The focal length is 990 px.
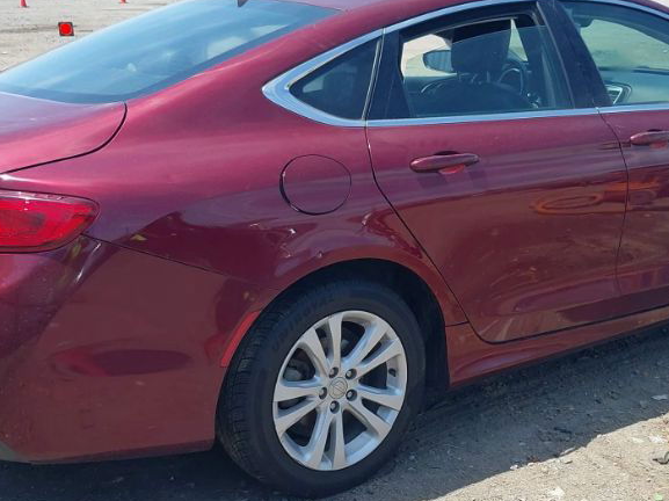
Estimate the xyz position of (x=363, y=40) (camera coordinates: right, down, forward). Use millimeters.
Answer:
(103, -745, 3502)

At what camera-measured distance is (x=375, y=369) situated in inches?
138

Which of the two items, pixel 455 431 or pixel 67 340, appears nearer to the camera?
pixel 67 340

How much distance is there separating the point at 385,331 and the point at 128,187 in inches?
40.6

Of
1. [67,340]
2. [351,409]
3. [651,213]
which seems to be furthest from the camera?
[651,213]

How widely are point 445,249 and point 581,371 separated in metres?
1.35

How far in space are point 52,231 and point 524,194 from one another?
68.2 inches

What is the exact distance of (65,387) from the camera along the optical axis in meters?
2.91

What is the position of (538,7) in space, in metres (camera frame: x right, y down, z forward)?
(0.83, -0.98, 3.97)

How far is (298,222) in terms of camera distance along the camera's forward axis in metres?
3.14

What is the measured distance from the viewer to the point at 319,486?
3.40 metres

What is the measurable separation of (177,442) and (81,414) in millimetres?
329

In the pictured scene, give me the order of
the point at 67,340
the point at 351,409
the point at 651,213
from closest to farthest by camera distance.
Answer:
the point at 67,340 < the point at 351,409 < the point at 651,213

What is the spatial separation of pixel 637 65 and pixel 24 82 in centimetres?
266

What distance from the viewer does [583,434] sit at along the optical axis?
3907 millimetres

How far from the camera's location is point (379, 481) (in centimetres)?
358

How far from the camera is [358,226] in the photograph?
128 inches

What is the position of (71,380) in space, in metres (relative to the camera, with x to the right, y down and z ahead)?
(-0.76, 0.38, 2.91)

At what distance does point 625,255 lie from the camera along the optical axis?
159 inches

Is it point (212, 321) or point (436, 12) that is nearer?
point (212, 321)

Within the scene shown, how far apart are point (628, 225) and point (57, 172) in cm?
230

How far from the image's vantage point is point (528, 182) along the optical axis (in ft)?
12.1

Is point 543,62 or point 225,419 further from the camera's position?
point 543,62
